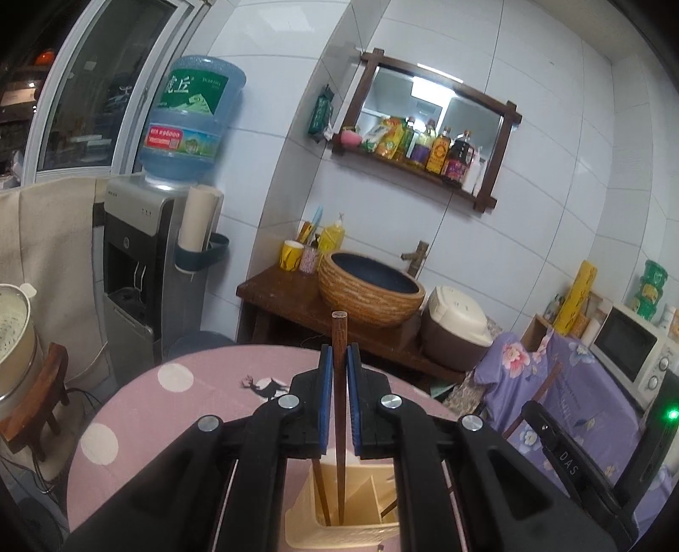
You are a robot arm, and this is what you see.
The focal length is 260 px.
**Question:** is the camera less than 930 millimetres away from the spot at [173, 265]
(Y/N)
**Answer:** Y

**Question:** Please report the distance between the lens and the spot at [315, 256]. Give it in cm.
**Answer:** Approximately 105.4 centimetres.

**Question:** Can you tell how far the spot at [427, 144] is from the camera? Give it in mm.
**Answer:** I'd say 900 millimetres.

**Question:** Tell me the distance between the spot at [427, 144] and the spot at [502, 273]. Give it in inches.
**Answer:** Best guess: 26.9 inches.

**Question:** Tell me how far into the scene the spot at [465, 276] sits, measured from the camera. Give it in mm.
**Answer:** 1105 millimetres, roughly.

